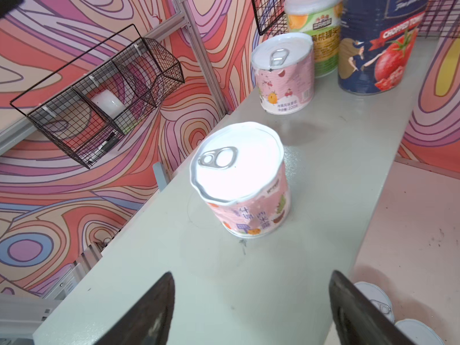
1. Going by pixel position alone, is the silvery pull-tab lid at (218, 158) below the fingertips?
No.
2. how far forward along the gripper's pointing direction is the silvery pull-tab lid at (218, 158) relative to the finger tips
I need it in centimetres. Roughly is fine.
The along-axis distance from the fingertips to the silvery pull-tab lid at (218, 158) works out to 8 cm.
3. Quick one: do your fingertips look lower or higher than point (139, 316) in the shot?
The fingertips are higher in the shot.
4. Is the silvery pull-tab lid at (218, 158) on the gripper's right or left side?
To line up with the silvery pull-tab lid at (218, 158), the gripper must shift left.
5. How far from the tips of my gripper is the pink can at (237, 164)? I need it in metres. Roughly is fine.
The separation between the fingertips and the pink can at (237, 164) measures 0.08 m.
